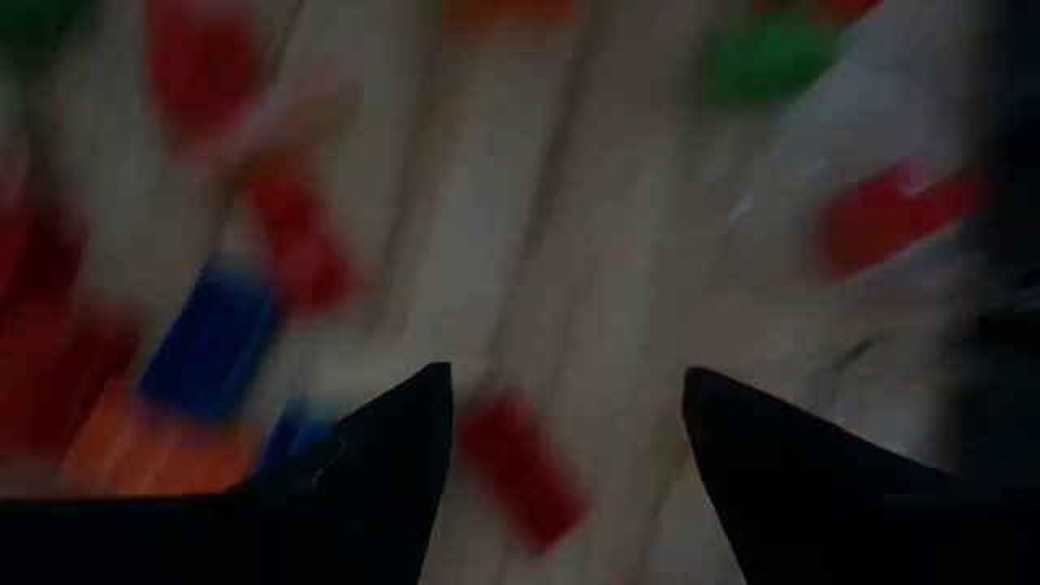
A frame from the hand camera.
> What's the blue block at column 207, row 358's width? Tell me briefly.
4 centimetres or so.
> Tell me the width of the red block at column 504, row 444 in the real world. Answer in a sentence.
It's about 3 centimetres across.
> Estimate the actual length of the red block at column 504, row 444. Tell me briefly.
About 7 centimetres, I think.
